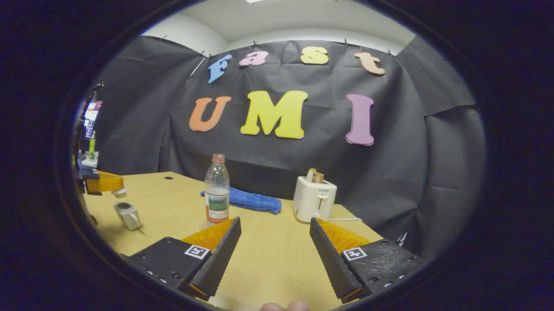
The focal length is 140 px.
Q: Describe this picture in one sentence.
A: A fisheye view shows a two-fingered gripper over a light wooden table with a bottle, a blue cloth, a white toaster and a small metallic cup-like object, in front of a black backdrop with colourful letters.
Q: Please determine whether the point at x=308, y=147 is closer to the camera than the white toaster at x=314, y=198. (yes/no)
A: no
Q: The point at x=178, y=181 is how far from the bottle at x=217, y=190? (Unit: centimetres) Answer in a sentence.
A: My estimate is 59.3 centimetres.
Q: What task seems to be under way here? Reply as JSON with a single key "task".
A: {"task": "using a two-fingered gripper to handle items on a table"}
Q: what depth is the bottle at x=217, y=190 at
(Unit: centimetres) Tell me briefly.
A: 27.4 centimetres.
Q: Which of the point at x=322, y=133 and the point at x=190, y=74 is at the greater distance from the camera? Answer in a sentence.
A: It's the point at x=190, y=74.
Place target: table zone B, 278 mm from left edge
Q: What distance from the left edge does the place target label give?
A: 278 mm
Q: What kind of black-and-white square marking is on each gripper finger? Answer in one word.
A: Tag
